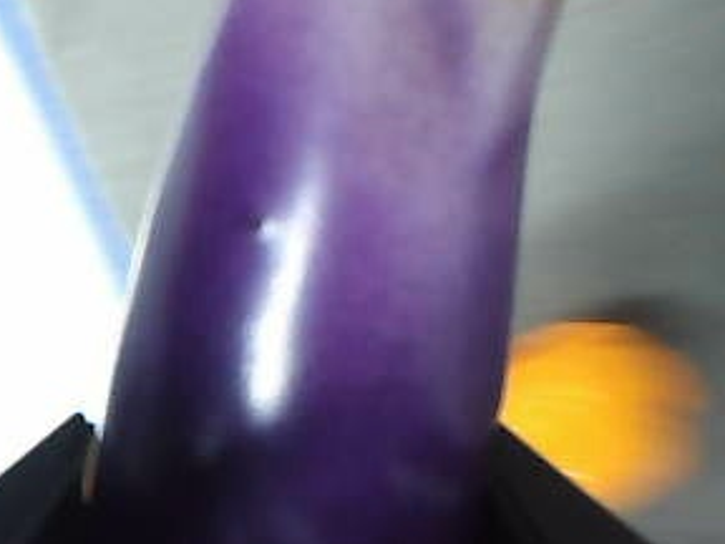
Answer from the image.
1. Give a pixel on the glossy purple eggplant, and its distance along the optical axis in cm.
(x=323, y=328), 8.9 cm
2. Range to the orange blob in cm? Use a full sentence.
Seen from the camera, the orange blob lies at a depth of 28.1 cm.
